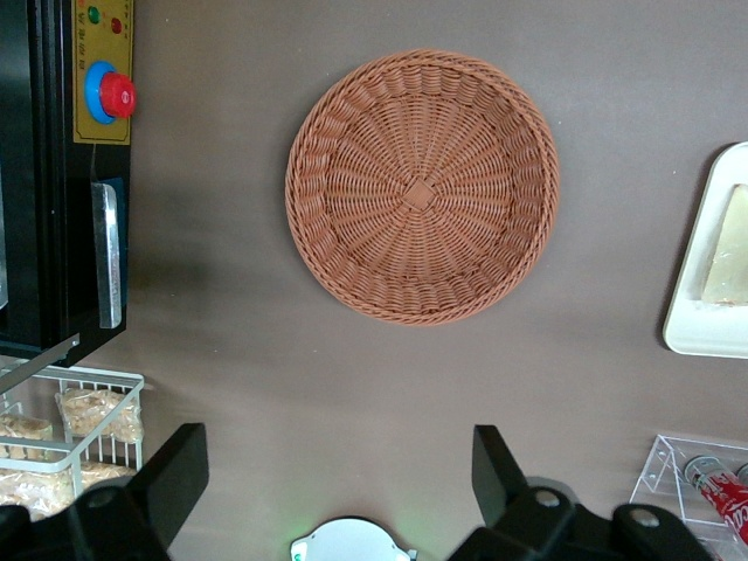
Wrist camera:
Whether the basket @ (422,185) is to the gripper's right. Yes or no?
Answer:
yes
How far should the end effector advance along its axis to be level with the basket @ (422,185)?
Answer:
about 38.5 centimetres
